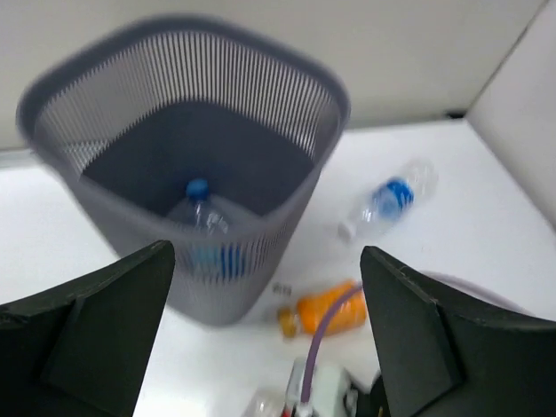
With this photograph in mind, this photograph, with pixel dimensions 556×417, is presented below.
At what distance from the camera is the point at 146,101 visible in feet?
1.368

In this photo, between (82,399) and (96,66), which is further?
(96,66)

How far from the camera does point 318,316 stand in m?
0.452

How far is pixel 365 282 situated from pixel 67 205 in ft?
1.836

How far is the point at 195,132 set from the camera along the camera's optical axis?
1.572 feet

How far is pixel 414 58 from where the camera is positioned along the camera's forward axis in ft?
2.269

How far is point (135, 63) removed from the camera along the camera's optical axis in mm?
378

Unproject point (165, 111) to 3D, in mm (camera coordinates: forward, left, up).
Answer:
(443, 142, 123)

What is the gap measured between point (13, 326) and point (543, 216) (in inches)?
33.35

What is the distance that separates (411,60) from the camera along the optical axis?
27.40 inches

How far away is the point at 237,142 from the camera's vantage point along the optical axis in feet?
1.586

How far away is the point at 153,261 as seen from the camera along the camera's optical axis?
0.127 meters

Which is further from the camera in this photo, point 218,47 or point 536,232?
point 536,232

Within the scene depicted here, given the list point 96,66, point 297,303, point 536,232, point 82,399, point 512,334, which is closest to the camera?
point 512,334

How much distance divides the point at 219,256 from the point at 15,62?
49.7 cm

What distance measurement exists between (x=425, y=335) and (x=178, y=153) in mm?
460

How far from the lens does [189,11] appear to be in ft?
1.682

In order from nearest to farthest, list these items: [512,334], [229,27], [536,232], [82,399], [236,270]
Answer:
[512,334] < [82,399] < [236,270] < [229,27] < [536,232]

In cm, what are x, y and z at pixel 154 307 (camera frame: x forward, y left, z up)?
(12.7, 4.6, -3.6)

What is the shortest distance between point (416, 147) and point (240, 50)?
1.634ft

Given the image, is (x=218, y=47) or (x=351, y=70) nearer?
(x=218, y=47)

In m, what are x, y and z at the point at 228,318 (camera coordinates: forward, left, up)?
(0.445, 0.063, -0.141)

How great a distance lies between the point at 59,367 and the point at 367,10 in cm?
65.8
